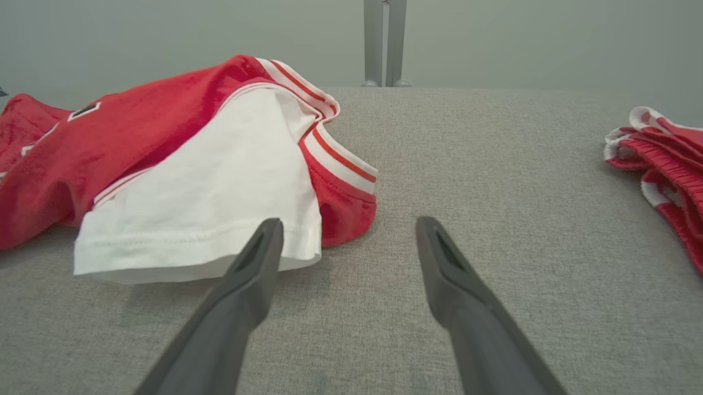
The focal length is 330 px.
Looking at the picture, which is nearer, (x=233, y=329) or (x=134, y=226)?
(x=233, y=329)

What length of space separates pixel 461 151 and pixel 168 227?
9.10 inches

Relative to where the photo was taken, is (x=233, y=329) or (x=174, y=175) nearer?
(x=233, y=329)

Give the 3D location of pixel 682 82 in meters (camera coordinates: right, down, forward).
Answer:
(0.657, -0.229, 0.658)

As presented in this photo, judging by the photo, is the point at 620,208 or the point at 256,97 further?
the point at 620,208

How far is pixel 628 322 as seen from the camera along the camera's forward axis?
0.179 metres

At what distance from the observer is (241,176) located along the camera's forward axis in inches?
6.49

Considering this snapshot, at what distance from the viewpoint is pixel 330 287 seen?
0.195m

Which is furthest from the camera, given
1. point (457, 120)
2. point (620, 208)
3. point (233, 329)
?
point (457, 120)

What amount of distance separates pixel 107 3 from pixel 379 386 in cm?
86.2

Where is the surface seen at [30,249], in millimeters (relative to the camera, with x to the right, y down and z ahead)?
(-229, 37, 221)

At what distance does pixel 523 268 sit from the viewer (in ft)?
0.668

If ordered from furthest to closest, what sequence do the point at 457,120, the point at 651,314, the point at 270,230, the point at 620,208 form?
the point at 457,120, the point at 620,208, the point at 651,314, the point at 270,230

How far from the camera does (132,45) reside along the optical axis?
705 millimetres

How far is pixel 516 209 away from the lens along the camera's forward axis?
0.237 m

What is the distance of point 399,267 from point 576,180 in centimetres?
16.4

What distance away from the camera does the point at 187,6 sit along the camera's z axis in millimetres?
644

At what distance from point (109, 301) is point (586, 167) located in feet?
1.167

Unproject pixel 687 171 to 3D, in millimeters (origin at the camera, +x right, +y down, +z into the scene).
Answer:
(213, -17, 211)

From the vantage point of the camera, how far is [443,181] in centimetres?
26.0

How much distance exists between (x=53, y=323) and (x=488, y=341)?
0.239 meters

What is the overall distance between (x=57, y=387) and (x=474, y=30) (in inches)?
29.25

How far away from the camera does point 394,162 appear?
0.910 feet
